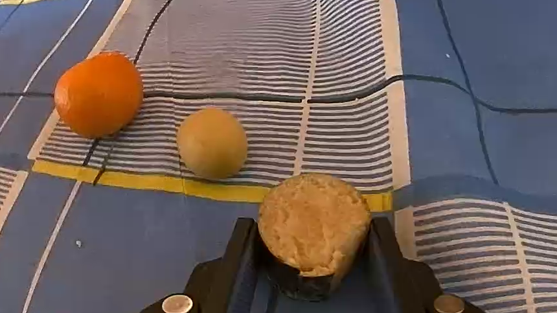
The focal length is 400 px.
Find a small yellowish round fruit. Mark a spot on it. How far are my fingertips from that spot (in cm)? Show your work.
Where the fingertips would meet: pixel (315, 233), depth ≈ 12.9 cm
Small yellowish round fruit: pixel (212, 140), depth ≈ 13.9 cm
Ahead = object depth - fingertip depth = 13.9 - 12.9 = 1.0 cm
Right of the fingertips ≈ -3.6 cm
Down from the fingertips ≈ -3.0 cm
Total distance = sqrt(ahead^2 + right^2 + down^2) = sqrt(1.0^2 + (-3.6)^2 + (-3.0)^2) = 4.8 cm
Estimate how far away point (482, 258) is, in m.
0.106
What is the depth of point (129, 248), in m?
0.129
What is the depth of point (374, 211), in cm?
13.1
